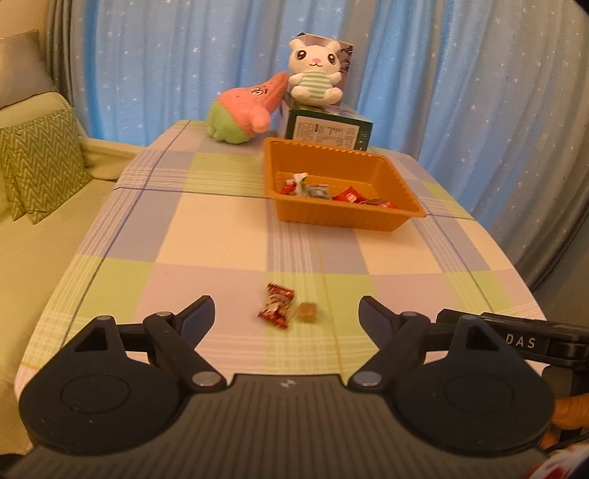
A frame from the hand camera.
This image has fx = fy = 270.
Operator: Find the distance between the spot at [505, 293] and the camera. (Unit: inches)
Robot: About 15.2 in.
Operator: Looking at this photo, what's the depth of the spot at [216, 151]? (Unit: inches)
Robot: 24.1 in.
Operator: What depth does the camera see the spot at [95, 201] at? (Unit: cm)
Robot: The camera is 91.2 cm from the spot at [95, 201].
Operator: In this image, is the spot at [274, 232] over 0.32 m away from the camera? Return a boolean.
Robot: true
